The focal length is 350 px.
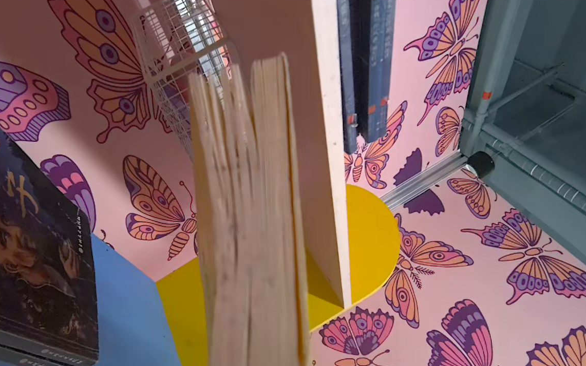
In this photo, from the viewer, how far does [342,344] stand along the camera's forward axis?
80.0 cm

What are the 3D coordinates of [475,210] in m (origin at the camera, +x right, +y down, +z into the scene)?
(0.451, 0.071, 0.950)

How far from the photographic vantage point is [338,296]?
50.4 centimetres

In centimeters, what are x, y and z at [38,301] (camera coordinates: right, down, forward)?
(-17.8, 7.7, 21.1)

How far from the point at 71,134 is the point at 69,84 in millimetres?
67

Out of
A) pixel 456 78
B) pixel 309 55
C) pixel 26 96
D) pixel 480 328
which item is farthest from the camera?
pixel 456 78

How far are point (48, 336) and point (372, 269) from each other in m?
0.425

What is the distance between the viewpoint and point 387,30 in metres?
0.212

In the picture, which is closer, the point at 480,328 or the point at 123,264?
the point at 123,264

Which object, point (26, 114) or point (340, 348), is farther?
point (340, 348)

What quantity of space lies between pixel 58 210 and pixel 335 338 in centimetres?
69.1

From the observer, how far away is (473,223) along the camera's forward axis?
0.929 meters

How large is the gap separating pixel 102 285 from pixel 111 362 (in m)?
0.096

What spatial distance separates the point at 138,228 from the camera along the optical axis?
611mm

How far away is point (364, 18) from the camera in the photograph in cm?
19.9

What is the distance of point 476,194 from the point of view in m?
0.976

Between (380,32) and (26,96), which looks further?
(26,96)

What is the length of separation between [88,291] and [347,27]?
0.891ft

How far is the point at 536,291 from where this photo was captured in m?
0.811

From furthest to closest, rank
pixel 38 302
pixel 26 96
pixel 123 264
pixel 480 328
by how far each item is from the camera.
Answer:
pixel 480 328 → pixel 123 264 → pixel 26 96 → pixel 38 302

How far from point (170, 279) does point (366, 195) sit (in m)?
0.364

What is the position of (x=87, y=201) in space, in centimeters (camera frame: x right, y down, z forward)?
(-33.9, 2.9, 52.2)

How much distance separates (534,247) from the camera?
34.22 inches
